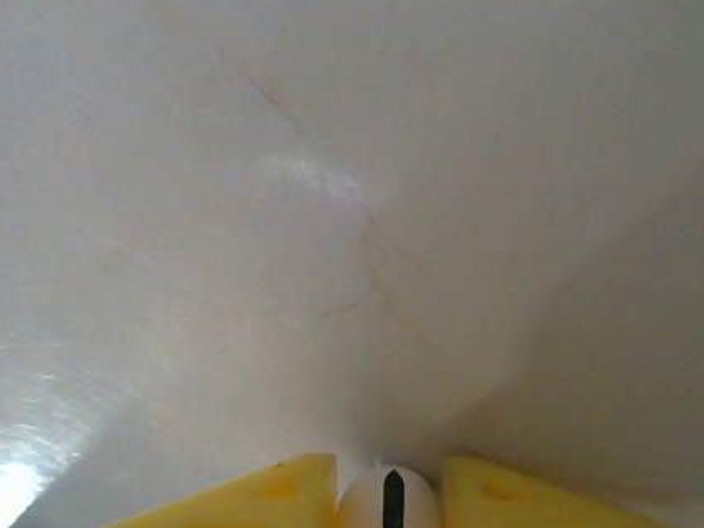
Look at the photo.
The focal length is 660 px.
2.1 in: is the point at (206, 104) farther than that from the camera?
yes

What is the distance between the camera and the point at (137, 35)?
0.078 m.

